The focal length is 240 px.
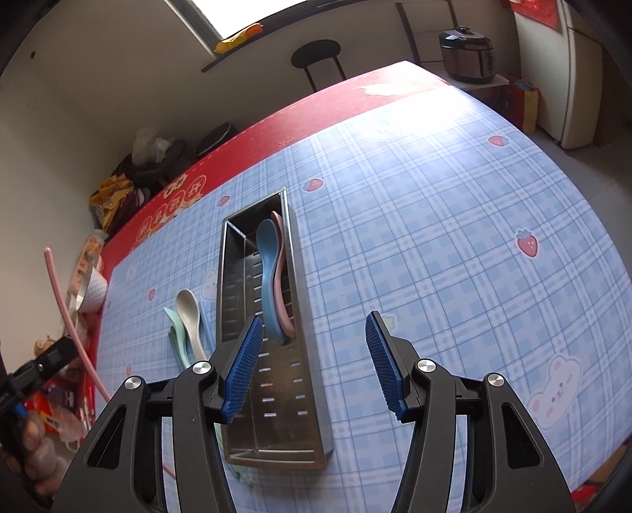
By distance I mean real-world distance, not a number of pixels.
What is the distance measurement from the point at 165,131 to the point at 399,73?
122.8cm

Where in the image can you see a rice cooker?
(466, 51)

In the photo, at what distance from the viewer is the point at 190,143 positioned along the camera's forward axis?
113.6 centimetres

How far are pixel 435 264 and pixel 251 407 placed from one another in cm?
22.5

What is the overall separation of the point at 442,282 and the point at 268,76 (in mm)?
1239

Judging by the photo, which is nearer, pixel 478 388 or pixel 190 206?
pixel 478 388

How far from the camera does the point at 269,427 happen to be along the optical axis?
192 mm

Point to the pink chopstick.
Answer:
[65,311]

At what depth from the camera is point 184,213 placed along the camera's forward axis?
0.464 m

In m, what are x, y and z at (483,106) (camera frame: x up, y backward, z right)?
(0.247, -0.255, 0.273)

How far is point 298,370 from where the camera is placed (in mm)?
210

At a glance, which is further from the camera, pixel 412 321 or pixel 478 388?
pixel 412 321

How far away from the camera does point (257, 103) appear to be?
41.09 inches

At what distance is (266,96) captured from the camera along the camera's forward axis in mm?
1022

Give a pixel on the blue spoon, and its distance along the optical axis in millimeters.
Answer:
[267,268], 266 millimeters

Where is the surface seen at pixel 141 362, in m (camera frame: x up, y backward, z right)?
(-0.173, -0.319, -0.293)

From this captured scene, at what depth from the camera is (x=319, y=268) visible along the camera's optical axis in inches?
9.99

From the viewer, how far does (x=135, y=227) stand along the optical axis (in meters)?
0.610

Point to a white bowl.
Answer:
[93,288]

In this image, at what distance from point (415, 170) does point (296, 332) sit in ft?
0.739

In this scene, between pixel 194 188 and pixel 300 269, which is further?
pixel 194 188

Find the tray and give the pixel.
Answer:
(311, 315)
